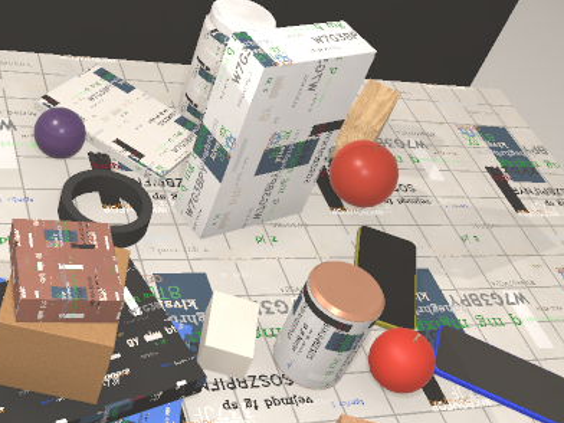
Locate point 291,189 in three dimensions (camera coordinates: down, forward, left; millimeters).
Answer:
(-25, 1006, -10)

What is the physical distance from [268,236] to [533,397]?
0.33 metres

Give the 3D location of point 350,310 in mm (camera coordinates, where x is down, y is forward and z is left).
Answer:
(88, 798, -60)

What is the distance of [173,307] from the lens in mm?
880

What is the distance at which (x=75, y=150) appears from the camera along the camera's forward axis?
967mm

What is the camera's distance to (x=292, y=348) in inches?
33.05

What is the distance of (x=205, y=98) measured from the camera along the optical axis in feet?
3.53

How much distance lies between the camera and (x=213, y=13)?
1032 mm

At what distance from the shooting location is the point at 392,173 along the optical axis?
1063mm

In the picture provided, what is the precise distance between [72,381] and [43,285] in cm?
9.3

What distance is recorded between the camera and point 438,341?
960mm

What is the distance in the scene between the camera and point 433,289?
1.03m

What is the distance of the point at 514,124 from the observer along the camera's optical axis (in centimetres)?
138.4

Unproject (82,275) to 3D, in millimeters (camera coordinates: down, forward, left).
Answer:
(49, 679, 153)

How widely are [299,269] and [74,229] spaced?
33.3cm
